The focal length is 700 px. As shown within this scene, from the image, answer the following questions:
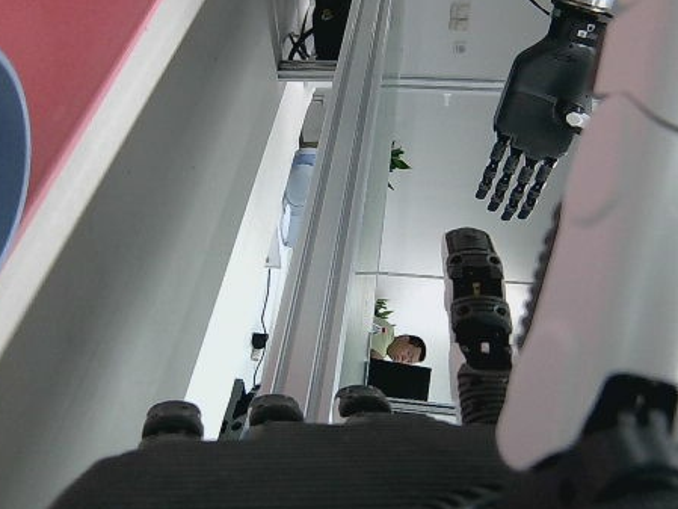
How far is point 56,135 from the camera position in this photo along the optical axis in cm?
27.0

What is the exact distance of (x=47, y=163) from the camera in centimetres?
25.7

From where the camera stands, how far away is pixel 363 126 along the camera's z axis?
0.56m

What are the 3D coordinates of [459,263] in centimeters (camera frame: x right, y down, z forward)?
(3.6, 0.3, 21.2)

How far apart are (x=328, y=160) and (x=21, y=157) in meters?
0.33

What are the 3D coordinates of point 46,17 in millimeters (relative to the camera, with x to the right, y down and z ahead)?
(-141, -115, 332)

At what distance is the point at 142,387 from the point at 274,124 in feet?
1.98

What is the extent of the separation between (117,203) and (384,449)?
0.50m

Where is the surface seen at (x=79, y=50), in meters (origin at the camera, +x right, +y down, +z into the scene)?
(-0.118, -0.093, 0.313)

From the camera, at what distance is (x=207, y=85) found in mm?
769

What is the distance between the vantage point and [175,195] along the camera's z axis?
0.69m

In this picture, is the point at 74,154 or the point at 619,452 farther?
the point at 74,154

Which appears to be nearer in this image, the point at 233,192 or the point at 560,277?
the point at 560,277

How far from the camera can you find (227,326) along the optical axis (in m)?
0.93

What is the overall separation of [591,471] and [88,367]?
508 mm

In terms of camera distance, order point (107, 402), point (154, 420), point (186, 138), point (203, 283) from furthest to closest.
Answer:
point (203, 283), point (186, 138), point (107, 402), point (154, 420)

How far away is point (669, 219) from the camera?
73mm

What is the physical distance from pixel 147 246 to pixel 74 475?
202mm

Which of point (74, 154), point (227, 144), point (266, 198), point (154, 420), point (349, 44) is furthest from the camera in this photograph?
point (266, 198)

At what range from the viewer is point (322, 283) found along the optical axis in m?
0.43

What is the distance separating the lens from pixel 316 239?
1.513 feet

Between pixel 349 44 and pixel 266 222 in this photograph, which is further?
pixel 266 222

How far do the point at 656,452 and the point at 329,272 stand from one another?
14.69 inches
